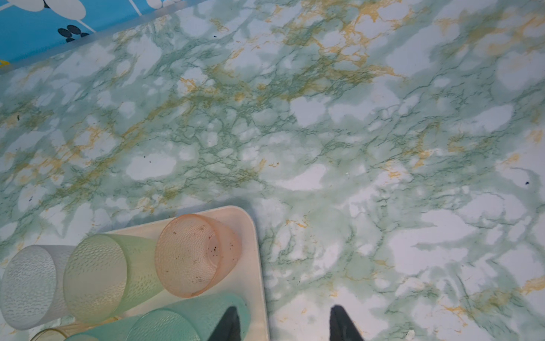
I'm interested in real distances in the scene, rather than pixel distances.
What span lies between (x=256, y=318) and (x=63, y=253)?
0.218m

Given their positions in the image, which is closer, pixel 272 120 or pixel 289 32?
pixel 272 120

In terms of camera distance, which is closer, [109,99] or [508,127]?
[508,127]

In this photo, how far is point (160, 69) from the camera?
41.8 cm

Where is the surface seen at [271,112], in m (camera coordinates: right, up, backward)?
(0.001, 0.074, -0.348)

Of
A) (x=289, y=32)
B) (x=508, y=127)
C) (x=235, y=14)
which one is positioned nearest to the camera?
(x=508, y=127)

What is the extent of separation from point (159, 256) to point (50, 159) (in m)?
0.336

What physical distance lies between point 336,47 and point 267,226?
0.242 m

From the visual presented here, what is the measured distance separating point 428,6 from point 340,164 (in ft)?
0.735

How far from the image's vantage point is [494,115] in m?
0.273

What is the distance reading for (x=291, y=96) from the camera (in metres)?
0.345

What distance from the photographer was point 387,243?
275mm

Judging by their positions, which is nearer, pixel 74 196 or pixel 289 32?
pixel 289 32

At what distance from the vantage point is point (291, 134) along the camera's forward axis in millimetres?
333

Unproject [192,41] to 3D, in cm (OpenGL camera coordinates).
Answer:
(-12.6, 19.3, -41.2)

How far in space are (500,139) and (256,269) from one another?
12.05 inches

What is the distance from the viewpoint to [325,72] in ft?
1.112

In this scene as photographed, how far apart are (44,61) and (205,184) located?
0.423m

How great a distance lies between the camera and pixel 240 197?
1.096ft

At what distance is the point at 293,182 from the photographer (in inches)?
12.56

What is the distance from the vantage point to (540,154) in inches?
9.99

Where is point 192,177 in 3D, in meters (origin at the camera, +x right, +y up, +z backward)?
(-0.112, -0.010, -0.360)

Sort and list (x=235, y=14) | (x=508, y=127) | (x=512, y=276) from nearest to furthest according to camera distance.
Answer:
(x=512, y=276) < (x=508, y=127) < (x=235, y=14)
